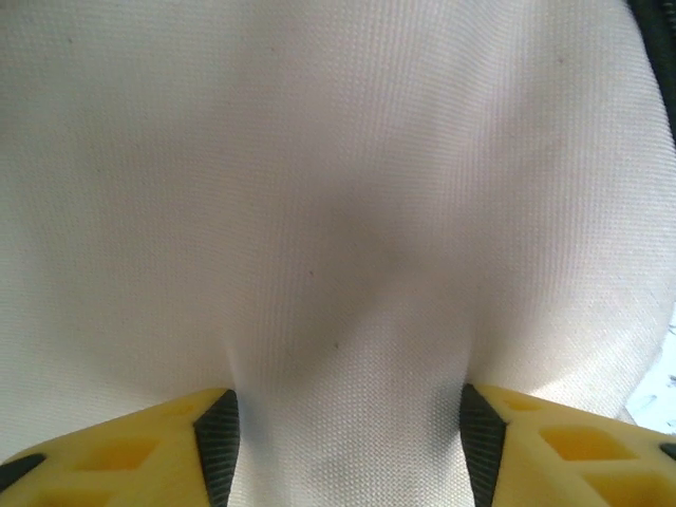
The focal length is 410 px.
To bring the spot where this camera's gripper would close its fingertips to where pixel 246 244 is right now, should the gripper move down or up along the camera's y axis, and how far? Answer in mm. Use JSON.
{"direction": "up", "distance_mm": 36}

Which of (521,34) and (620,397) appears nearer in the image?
(521,34)

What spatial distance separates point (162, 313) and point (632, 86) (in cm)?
11.4

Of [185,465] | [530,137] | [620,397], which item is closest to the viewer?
[185,465]

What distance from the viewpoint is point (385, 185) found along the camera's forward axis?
8.5 centimetres

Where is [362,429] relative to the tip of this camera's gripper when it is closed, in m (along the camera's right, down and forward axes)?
(0.003, 0.007, 0.003)

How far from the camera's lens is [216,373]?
3.99 inches

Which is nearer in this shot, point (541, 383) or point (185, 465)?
point (185, 465)

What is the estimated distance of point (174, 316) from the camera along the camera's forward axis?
0.313 ft

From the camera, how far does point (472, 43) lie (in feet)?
0.272

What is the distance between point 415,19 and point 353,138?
0.082 ft

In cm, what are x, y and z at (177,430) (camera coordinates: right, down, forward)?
(-2.8, 3.0, 7.0)

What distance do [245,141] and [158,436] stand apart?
57mm

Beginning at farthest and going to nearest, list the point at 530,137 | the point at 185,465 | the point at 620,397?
the point at 620,397 → the point at 530,137 → the point at 185,465

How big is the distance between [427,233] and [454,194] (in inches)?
0.40

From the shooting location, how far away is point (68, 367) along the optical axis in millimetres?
101

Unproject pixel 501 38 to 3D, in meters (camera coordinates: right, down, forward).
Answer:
(0.033, -0.045, 0.084)

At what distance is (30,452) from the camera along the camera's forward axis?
0.064 metres

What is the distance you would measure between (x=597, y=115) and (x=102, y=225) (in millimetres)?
108

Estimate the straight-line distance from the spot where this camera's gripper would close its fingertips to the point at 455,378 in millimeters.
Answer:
27

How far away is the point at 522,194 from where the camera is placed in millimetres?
89

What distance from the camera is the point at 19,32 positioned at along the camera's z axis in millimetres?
76

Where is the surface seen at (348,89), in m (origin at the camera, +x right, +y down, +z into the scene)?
(0.001, -0.032, 0.080)

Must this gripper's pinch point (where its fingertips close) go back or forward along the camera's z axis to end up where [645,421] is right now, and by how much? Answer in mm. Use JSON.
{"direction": "forward", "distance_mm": 80}

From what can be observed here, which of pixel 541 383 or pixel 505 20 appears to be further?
pixel 541 383

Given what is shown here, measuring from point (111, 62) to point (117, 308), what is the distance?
0.053 metres

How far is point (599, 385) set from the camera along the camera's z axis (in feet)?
0.355
